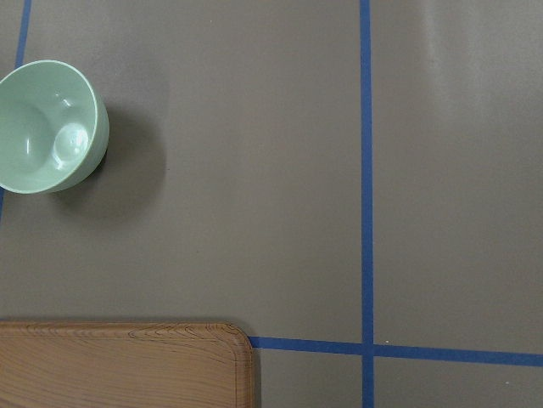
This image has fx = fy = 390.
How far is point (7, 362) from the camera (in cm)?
39.4
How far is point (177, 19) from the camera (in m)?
0.435
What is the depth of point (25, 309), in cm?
41.3
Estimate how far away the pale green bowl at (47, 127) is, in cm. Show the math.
Actual size ≈ 13.3 cm
Opposite edges: (54, 60), (54, 191)
Apparent size = 191 - 60 = 131 px
Depth = focal length × actual size / apparent size = 390 × 13.3 / 131 = 39.6 cm
